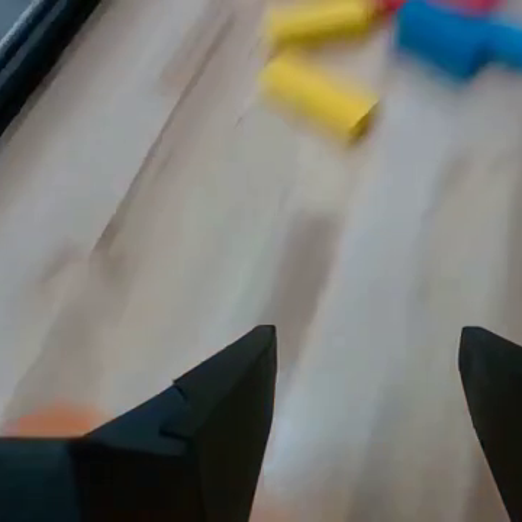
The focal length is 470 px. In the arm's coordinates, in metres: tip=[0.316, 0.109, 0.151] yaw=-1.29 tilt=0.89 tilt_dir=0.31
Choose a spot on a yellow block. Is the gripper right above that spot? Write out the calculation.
Yellow block: pixel (329, 100)
Going straight down, the gripper lands at: (357, 450)
Gap right in the image ~ -0.013 m
Gap up in the image ~ 0.198 m
Image right, in the arm's axes = (cos(yaw), sin(yaw)) = (cos(-1.29), sin(-1.29)) = (0.277, -0.961)
Image up, in the arm's axes = (-sin(yaw), cos(yaw)) = (0.961, 0.277)
Move = gap right * image right + gap up * image up = -0.013 * (0.277, -0.961) + 0.198 * (0.961, 0.277) = (0.187, 0.067) m
Target = tip + move = (0.316, 0.109) + (0.187, 0.067) = (0.503, 0.176) m
Distance to move = sqrt(0.187**2 + 0.067**2) = 0.199 m
Lined up (within 0.02 m)? 0.199 >= 0.02, so no
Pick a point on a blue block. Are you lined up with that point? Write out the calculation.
Blue block: pixel (442, 35)
Going straight down, the gripper lands at: (357, 450)
Gap right in the image ~ 0.060 m
Gap up in the image ~ 0.242 m
Image right, in the arm's axes = (cos(yaw), sin(yaw)) = (cos(-1.29), sin(-1.29)) = (0.277, -0.961)
Image up, in the arm's axes = (-sin(yaw), cos(yaw)) = (0.961, 0.277)
Move = gap right * image right + gap up * image up = 0.060 * (0.277, -0.961) + 0.242 * (0.961, 0.277) = (0.249, 0.009) m
Target = tip + move = (0.316, 0.109) + (0.249, 0.009) = (0.565, 0.118) m
Distance to move = sqrt(0.249**2 + 0.009**2) = 0.249 m
Lined up (within 0.02 m)? 0.249 >= 0.02, so no
